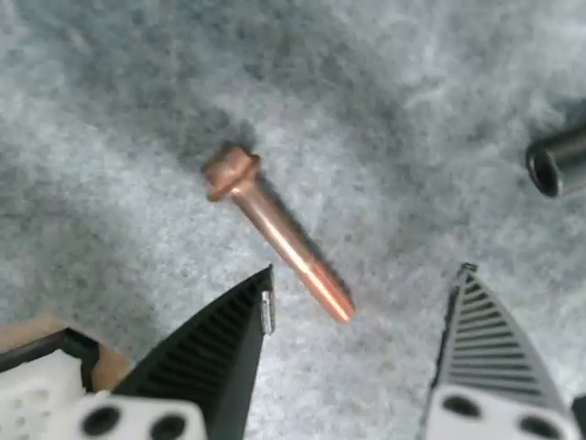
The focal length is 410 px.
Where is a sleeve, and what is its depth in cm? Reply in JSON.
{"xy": [558, 160], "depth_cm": 12.8}
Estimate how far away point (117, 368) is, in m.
0.164
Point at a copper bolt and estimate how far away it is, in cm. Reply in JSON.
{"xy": [276, 230], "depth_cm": 13.8}
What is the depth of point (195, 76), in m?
0.126
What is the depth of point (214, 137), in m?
0.132
